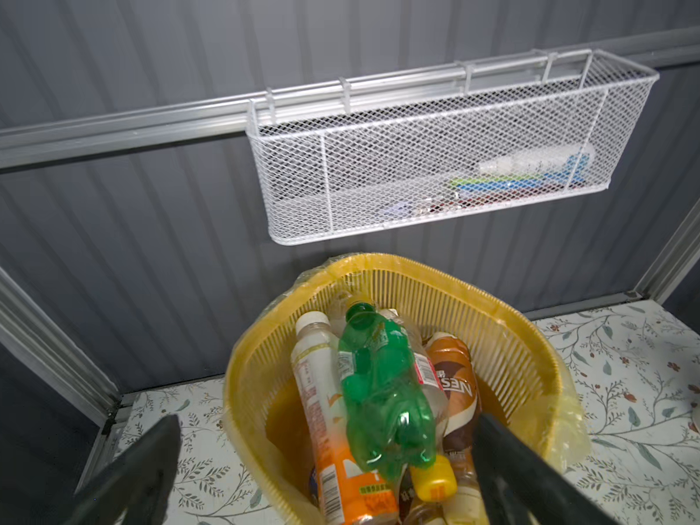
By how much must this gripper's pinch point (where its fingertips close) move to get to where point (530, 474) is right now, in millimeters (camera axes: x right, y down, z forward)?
(51, -4, -20)

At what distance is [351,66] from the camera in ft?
1.13

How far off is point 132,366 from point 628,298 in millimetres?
1069

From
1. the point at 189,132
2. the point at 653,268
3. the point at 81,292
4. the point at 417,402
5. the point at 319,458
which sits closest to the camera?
the point at 417,402

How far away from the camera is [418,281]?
0.36 m

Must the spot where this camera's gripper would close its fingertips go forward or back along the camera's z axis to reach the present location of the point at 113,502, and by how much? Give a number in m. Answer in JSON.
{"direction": "back", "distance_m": 0.032}

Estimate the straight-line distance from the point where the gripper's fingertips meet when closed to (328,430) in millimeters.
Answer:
165

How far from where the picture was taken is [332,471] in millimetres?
220

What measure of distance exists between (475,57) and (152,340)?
2.156ft

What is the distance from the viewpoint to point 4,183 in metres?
0.33

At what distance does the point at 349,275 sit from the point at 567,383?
0.739 feet

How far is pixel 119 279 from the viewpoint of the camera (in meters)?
0.43

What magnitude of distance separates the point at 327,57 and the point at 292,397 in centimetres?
38.1

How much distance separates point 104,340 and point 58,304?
9.7 cm

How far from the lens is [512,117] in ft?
0.95

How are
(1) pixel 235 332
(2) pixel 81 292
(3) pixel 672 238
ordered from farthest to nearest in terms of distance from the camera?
(3) pixel 672 238 → (1) pixel 235 332 → (2) pixel 81 292

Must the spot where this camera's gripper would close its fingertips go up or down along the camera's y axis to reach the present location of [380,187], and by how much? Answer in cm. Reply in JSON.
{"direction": "up", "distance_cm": 12.1}

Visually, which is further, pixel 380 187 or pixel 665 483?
pixel 665 483

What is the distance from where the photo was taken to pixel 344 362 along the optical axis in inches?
10.50

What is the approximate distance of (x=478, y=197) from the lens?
0.34 metres

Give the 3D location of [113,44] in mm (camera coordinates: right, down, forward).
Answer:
(-244, -210, 282)

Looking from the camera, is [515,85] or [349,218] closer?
[349,218]

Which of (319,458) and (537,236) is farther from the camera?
(537,236)

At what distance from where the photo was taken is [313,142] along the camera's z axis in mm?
257

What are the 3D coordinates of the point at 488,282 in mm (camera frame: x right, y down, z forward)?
(277, 39, 627)

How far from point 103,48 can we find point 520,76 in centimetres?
46.5

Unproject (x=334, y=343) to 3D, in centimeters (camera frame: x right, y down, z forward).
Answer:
(-1.7, 7.5, 29.2)
